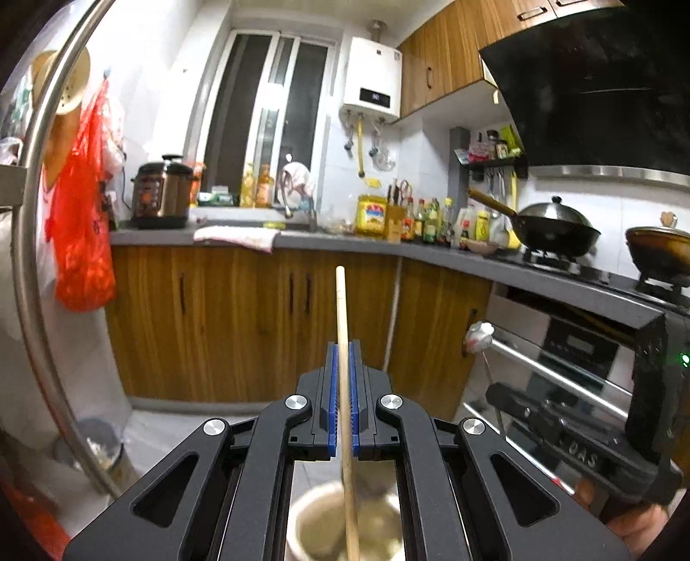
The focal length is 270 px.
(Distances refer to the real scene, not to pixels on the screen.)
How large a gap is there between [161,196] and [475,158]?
56.92 inches

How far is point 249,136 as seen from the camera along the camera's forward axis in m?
1.361

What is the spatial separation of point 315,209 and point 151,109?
1.072 m

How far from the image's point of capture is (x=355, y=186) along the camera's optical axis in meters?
1.474

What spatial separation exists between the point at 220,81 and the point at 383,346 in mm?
1836

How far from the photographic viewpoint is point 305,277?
95.8 cm

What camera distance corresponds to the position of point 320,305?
39.45 inches

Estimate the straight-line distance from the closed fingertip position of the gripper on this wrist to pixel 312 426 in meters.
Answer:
0.062

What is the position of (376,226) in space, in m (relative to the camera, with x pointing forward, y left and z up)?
(1.391, -0.163, 0.313)

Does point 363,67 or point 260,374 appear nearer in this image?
point 260,374

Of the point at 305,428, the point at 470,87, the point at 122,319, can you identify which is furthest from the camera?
the point at 470,87

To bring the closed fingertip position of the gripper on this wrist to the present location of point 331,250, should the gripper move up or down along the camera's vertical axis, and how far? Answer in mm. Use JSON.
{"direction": "up", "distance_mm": 161}

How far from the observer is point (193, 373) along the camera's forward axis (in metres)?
0.891

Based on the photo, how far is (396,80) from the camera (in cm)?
125.5

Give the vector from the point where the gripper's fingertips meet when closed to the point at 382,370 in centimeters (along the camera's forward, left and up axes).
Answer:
(103.6, -17.0, -35.2)

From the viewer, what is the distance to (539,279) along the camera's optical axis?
0.459 m

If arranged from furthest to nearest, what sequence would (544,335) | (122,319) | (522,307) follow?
1. (122,319)
2. (522,307)
3. (544,335)

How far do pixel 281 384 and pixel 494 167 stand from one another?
144.9 cm

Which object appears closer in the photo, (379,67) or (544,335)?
(544,335)

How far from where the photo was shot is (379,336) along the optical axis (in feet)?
3.683

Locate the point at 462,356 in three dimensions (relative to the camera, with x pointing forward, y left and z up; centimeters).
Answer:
(71.5, -34.7, -21.1)

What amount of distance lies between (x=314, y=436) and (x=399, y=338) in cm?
104.7

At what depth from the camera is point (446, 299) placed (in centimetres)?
79.9

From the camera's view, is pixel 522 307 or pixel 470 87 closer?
pixel 522 307

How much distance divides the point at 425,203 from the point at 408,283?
1.842 ft

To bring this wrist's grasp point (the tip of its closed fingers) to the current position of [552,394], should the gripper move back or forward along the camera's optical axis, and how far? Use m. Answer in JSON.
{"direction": "forward", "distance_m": 0.288}

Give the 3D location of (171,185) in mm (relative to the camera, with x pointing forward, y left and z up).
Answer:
(816, 673, 385)
